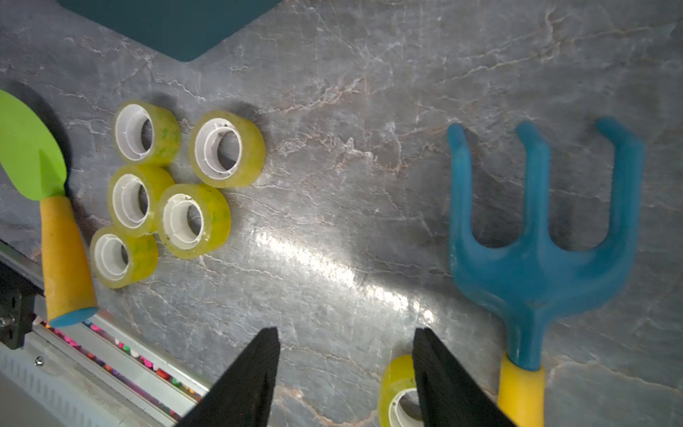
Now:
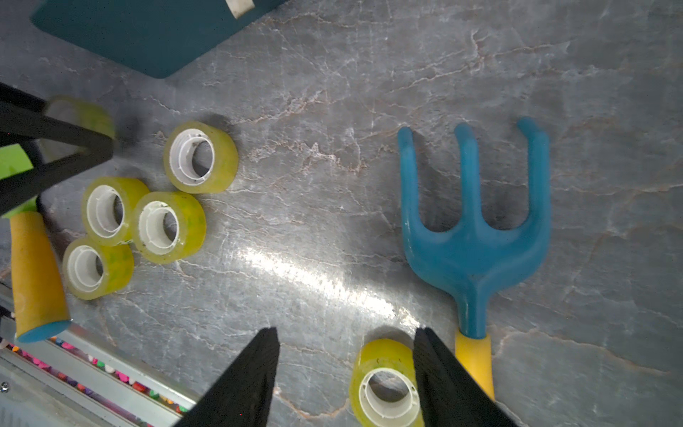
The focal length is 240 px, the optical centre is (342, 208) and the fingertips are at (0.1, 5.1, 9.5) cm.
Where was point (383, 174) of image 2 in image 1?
[426, 176]
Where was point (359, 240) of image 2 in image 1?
[394, 247]
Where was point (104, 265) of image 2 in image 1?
[129, 255]
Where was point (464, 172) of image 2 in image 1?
[529, 183]
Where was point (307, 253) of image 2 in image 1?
[336, 257]
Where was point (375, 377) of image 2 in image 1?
[407, 396]
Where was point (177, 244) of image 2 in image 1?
[201, 239]
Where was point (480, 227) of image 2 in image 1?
[544, 247]
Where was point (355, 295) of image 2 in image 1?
[387, 305]
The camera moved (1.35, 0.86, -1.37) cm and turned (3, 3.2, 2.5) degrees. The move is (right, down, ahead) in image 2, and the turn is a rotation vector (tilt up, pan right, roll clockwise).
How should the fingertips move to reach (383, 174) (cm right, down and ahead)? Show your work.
In image 1: (426, 176)
Lens distortion: small
Corrected for the turn = (426, 176) rotated by (-3, -3.2, -2.5) degrees = (410, 186)
Shift in x = 410 - 383 = 27 px
Pixels from centre = 410 - 342 = 68 px
Depth = (focal length × move right - pixels from centre × move ahead) / shift = (240 × 1.35 - 68 × (-1.37)) / 27 = (324 - (-93.16)) / 27 = 417.16 / 27 = 15.5 cm
Right of the camera ≈ 2.6 cm
Down from the camera ≈ -2.0 cm
Offset = (right, down, depth) - fingertips = (2.6, -2.0, 15.5) - (0.1, 5.1, 9.5) = (2.5, -7.1, 6.0) cm
Between the fingers? no
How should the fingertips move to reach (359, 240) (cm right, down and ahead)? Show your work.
In image 1: (394, 247)
Lens distortion: small
Corrected for the turn = (394, 247) rotated by (-3, -3.2, -2.5) degrees = (382, 258)
Shift in x = 382 - 359 = 23 px
Pixels from centre = 382 - 342 = 40 px
Depth = (focal length × move right - pixels from centre × move ahead) / shift = (240 × 1.35 - 40 × (-1.37)) / 23 = (324 - (-54.8)) / 23 = 378.8 / 23 = 16.5 cm
Right of the camera = (x - centre x) × depth / focal length = (359 - 342) × 16.5 / 240 = 1.2 cm
Down from the camera = (y - centre y) × depth / focal length = (240 - 208) × 16.5 / 240 = 2.2 cm
Offset = (right, down, depth) - fingertips = (1.2, 2.2, 16.5) - (0.1, 5.1, 9.5) = (1.1, -2.9, 7.0) cm
Between the fingers? no
